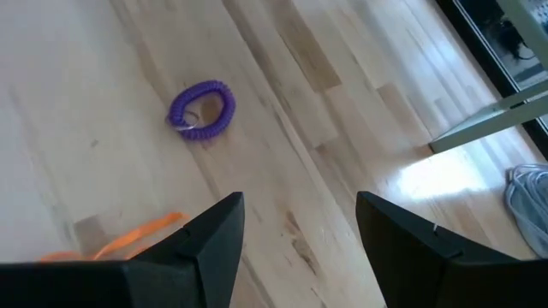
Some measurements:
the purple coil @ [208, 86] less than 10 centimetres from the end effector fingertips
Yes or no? No
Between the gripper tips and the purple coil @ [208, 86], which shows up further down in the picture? The gripper tips
